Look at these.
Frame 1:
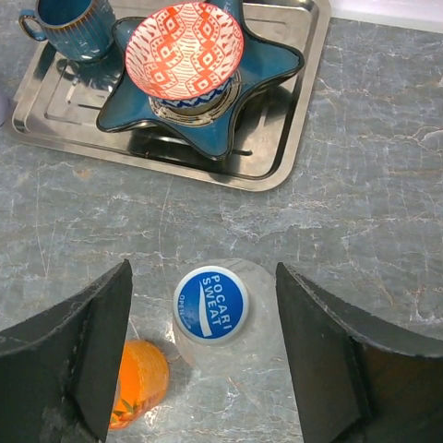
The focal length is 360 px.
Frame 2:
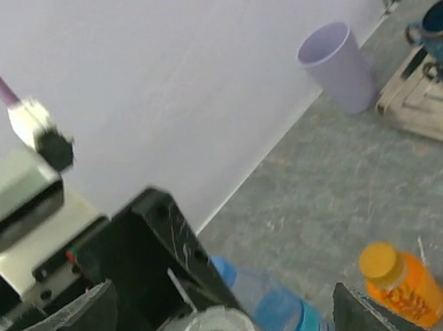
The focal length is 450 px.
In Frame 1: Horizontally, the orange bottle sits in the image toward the left.
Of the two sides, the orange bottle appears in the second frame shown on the right.
